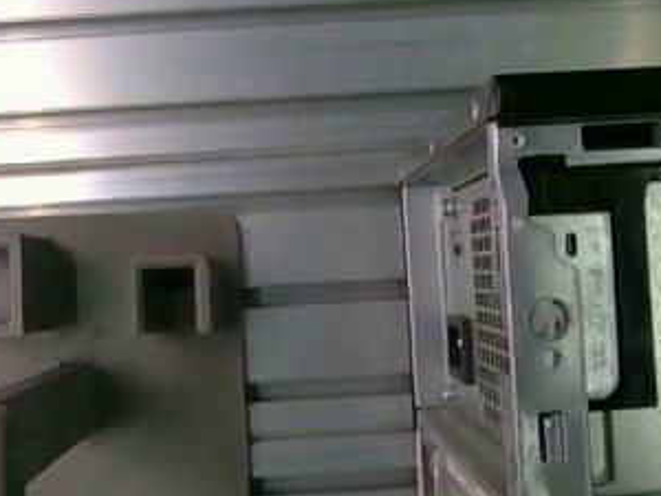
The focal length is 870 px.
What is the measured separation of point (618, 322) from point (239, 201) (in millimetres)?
201

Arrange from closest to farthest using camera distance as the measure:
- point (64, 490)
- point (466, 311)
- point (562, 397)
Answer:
1. point (562, 397)
2. point (466, 311)
3. point (64, 490)

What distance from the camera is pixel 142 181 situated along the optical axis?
0.37 meters

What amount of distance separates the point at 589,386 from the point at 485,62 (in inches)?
8.19

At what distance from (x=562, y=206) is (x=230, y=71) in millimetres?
205

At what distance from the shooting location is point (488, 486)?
0.772 feet

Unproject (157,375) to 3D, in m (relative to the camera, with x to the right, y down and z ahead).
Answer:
(-0.072, 0.053, 0.362)

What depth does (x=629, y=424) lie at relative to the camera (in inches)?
8.45

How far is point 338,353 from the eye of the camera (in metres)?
0.37

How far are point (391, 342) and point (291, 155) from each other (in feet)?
0.30

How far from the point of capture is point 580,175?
206 mm

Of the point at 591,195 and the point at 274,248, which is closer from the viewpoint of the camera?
the point at 591,195

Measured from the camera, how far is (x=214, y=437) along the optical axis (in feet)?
1.19

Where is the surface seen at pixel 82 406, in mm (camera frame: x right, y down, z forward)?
(-100, 64, 345)

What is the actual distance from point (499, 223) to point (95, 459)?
0.23 metres

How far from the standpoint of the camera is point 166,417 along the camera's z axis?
36.1 cm

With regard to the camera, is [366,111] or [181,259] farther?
[366,111]

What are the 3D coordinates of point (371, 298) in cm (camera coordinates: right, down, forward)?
(1.7, 2.2, 37.3)

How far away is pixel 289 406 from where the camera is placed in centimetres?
36.9

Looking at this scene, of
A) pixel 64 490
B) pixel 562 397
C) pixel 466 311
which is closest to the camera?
pixel 562 397

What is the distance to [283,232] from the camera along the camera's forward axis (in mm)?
372

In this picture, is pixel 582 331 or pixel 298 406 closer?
pixel 582 331

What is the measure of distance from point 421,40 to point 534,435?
221 mm
